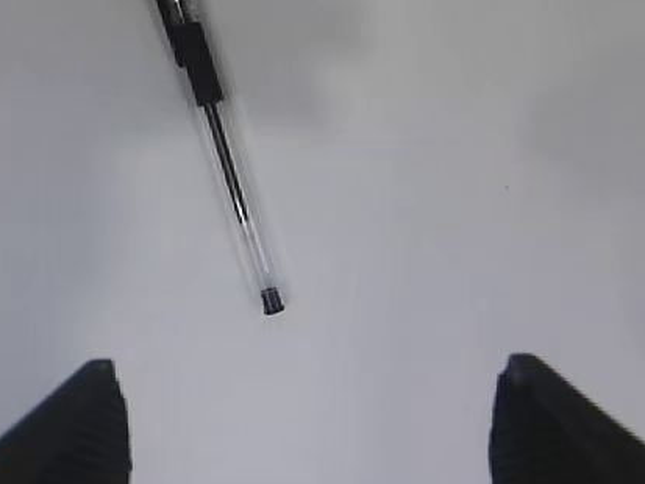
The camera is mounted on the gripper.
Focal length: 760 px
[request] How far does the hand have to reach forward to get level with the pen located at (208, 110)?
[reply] About 17.8 cm
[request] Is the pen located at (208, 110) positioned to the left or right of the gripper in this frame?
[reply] Left
